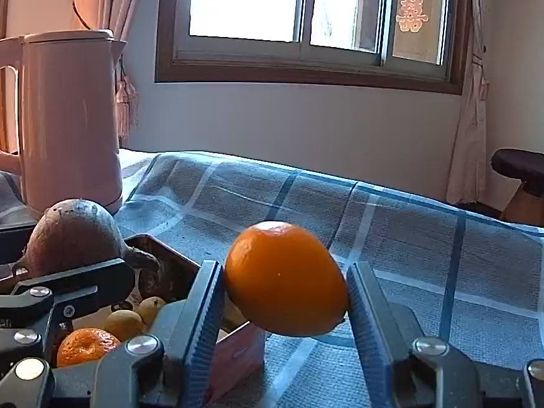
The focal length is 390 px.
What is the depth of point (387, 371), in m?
0.071
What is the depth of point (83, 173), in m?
0.424
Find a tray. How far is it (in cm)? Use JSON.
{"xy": [178, 273], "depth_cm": 30.4}
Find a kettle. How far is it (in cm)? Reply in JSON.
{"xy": [62, 115], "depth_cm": 39.7}
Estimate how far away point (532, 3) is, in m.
1.949
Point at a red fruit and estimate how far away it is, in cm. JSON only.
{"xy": [70, 238], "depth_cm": 14.2}
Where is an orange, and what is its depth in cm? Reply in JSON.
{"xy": [286, 279], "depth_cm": 10.8}
